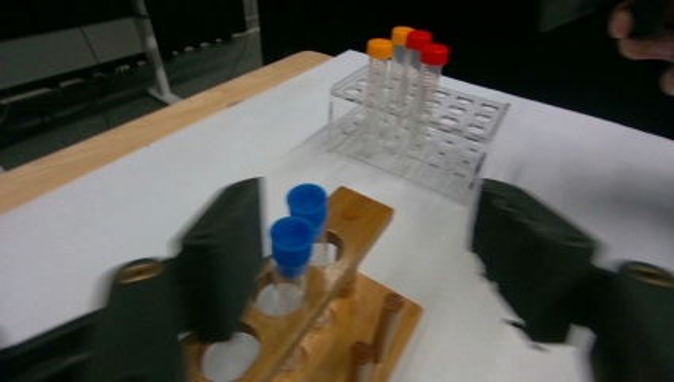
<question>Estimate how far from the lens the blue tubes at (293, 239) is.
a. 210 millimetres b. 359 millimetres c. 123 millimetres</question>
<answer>c.</answer>
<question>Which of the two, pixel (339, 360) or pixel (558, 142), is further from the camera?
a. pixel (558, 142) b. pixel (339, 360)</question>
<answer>a.</answer>
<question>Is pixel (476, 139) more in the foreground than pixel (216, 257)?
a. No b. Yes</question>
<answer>a.</answer>
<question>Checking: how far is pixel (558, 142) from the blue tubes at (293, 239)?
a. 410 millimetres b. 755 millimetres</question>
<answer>a.</answer>
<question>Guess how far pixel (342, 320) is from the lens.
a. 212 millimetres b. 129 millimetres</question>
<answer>a.</answer>
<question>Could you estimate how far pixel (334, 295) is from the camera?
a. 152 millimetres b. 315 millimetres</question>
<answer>a.</answer>
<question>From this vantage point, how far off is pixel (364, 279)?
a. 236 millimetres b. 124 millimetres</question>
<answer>a.</answer>
